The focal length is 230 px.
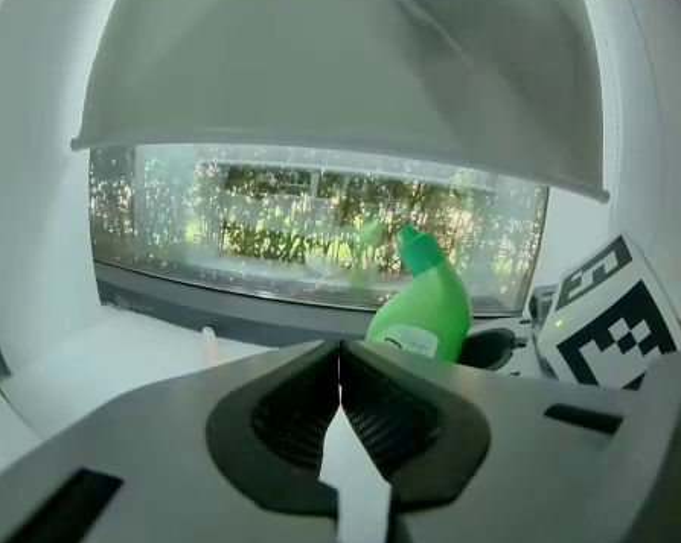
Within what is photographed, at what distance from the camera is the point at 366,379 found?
0.09 m

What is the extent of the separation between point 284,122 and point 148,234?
60.1 centimetres

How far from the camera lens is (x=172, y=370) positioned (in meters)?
0.29

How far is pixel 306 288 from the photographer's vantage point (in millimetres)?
520

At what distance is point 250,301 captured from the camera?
433mm

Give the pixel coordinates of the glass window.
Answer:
[310,216]

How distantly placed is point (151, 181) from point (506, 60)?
2.588 ft

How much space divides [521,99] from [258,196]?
1.689 ft

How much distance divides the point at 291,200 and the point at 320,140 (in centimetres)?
30.4

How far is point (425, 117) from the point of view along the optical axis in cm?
18.6

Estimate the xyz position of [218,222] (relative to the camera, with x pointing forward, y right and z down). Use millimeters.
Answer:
(517, -301, -112)

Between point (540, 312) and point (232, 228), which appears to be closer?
point (540, 312)

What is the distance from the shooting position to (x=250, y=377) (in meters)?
0.07

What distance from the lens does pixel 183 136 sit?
198mm

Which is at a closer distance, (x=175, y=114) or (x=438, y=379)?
(x=438, y=379)

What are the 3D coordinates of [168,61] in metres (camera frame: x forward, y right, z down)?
(0.166, -0.215, -0.244)

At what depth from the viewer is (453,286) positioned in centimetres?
16.6

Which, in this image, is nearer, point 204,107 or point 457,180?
point 204,107
